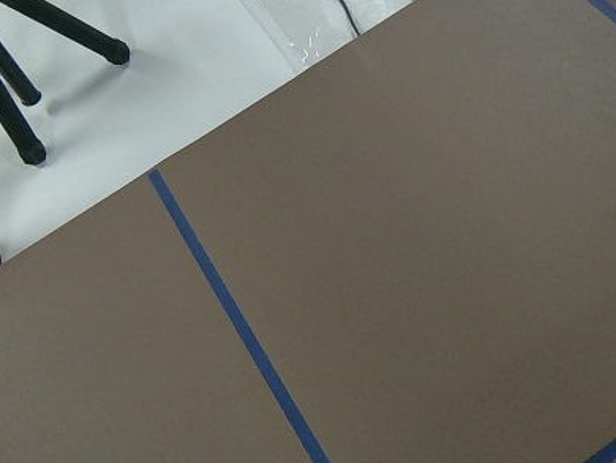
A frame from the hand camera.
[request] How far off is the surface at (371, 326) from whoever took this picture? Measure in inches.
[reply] 21.3 inches
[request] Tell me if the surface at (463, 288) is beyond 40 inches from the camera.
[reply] No
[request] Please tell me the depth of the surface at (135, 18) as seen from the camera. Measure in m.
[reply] 0.901 metres
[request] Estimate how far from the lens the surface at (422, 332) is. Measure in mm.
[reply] 528 millimetres
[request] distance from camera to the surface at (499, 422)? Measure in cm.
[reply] 48.7 centimetres
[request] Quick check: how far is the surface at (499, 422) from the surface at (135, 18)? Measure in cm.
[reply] 65.9 centimetres
